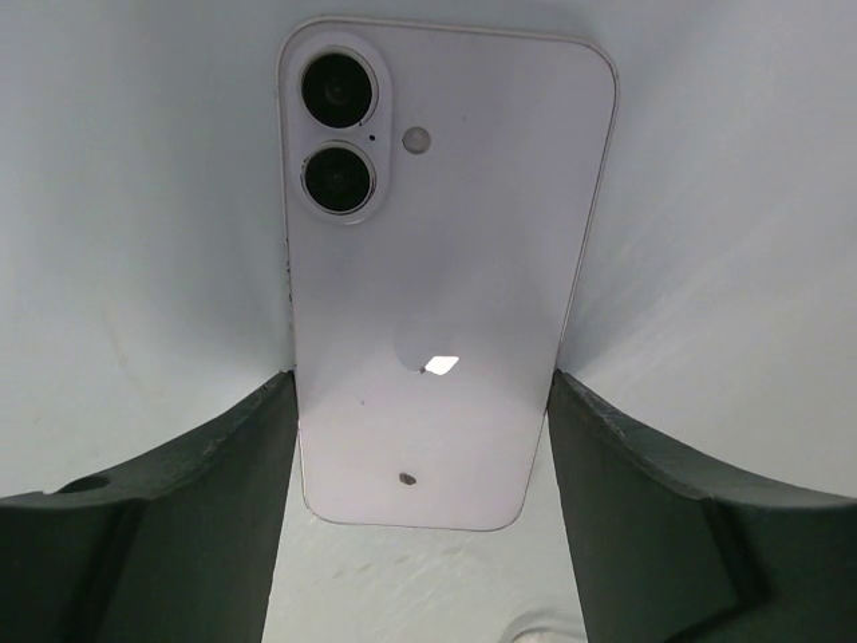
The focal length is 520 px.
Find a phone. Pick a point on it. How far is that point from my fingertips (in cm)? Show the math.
Where the fingertips would meet: at (424, 384), depth ≈ 14.9 cm
Phone: at (445, 148), depth ≈ 11.8 cm
Forward = object depth − fingertip depth = 11.8 − 14.9 = -3.1 cm
Right of the fingertips ≈ 0.5 cm
Down from the fingertips ≈ -5.7 cm
Straight-line distance = √(forward² + right² + down²) = √((-3.1)² + 0.5² + (-5.7)²) = 6.5 cm
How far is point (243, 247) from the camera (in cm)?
13.0
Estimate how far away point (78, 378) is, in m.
0.154
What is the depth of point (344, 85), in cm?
11.1
